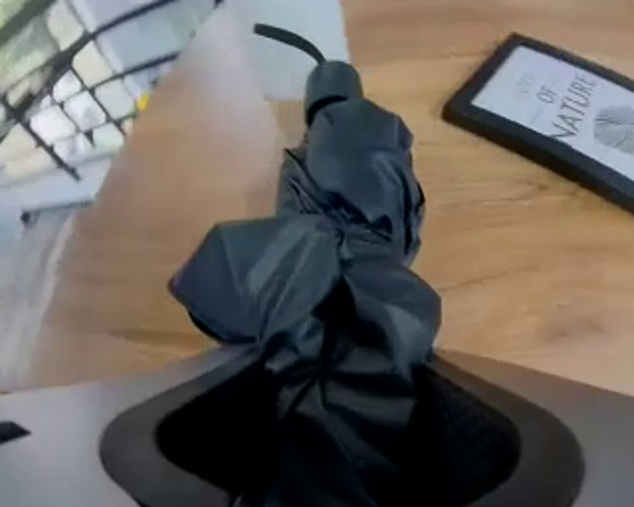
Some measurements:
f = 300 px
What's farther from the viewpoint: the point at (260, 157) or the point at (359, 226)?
the point at (260, 157)
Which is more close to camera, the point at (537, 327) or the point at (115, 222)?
the point at (537, 327)
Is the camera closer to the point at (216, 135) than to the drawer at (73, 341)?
no drawer in view
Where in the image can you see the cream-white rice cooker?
no cream-white rice cooker in view
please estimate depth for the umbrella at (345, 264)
roughly 10.6 centimeters
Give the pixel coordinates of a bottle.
bottle not visible
